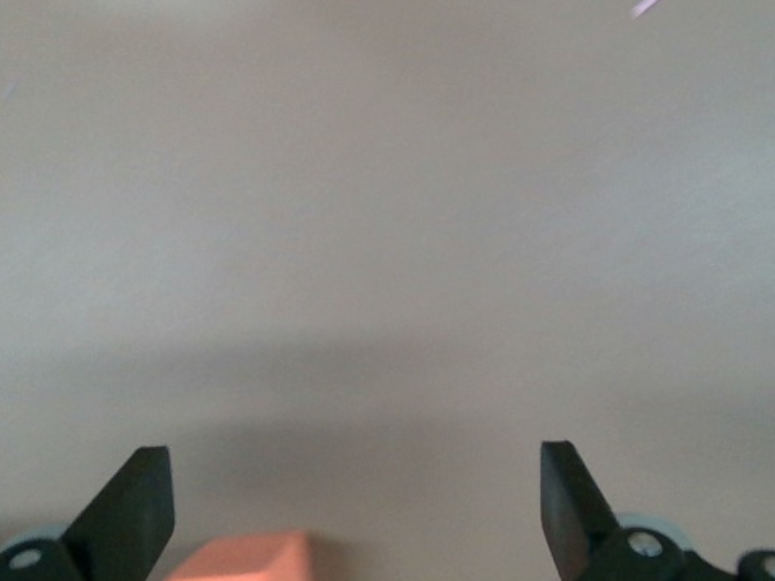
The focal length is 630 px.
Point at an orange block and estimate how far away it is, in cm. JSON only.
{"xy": [246, 572], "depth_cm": 35.0}
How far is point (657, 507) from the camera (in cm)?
36.7
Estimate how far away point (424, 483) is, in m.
0.39
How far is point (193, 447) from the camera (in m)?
0.41
